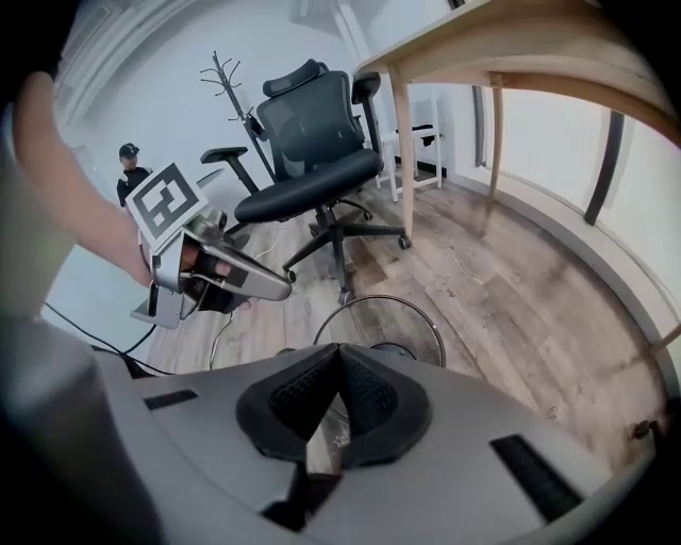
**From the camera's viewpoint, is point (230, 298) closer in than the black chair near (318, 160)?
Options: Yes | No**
Yes

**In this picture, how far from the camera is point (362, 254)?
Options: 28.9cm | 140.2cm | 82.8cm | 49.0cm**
82.8cm

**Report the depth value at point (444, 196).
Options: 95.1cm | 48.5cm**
95.1cm

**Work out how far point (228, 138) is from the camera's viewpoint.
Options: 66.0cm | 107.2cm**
107.2cm

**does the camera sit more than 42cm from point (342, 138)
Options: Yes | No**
Yes

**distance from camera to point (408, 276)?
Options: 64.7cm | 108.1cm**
64.7cm

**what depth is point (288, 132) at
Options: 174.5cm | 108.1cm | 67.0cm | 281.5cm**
67.0cm

